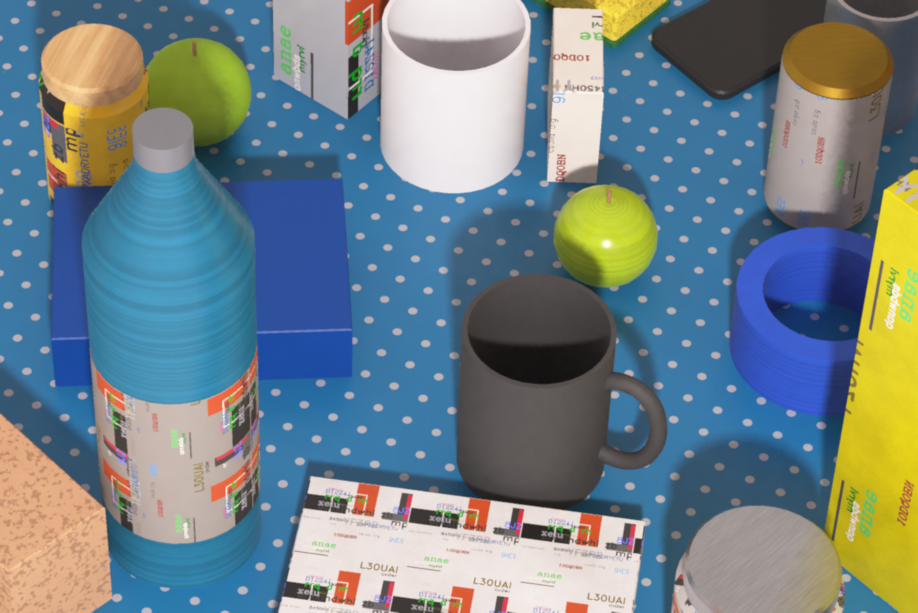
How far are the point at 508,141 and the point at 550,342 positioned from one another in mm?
192

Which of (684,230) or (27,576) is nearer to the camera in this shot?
(27,576)

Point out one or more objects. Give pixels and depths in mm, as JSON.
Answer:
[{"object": "box", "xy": [575, 95], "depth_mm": 1992}, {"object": "bottle", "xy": [174, 362], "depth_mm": 1687}]

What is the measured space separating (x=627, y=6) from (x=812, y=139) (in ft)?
0.68

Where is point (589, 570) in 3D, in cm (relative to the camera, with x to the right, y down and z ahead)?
(7.2, 14.5, 181.1)

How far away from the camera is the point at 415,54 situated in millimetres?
2061

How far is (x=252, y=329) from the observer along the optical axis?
171.7 cm

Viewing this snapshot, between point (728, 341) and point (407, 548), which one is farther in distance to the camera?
point (728, 341)

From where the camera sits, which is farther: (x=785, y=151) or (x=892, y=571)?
(x=785, y=151)

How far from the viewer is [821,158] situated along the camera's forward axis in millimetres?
1971

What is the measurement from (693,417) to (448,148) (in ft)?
0.77

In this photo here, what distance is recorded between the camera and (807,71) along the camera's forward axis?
6.376ft

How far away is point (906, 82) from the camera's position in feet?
6.75

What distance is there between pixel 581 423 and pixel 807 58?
284 mm

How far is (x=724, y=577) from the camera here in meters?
1.72

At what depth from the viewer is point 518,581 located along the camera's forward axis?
71.02 inches

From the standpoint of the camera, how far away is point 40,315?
1.96m

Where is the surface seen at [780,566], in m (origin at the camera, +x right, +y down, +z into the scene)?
(0.168, 0.136, 1.724)
